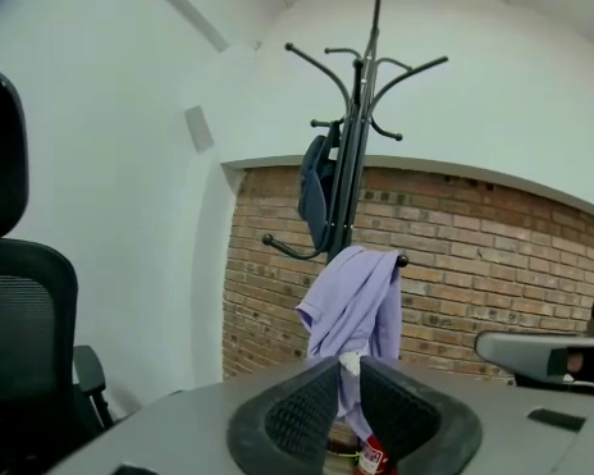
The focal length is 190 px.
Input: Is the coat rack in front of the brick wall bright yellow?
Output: No, the coat rack is black.
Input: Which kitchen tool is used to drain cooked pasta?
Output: A colander
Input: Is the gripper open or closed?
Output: It is partly open, with a narrow gap between its fingertips.
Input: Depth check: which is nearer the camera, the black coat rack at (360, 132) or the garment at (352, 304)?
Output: the garment
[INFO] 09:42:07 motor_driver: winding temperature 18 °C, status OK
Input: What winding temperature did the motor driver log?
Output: It logged a winding temperature of 18 °C.
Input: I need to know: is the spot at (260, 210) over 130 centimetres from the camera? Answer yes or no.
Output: no
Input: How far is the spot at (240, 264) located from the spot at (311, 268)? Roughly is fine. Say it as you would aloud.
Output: forty-one centimetres
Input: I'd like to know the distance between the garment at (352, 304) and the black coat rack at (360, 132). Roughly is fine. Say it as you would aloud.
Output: thirty-four centimetres
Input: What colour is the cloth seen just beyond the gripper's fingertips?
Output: Light purple
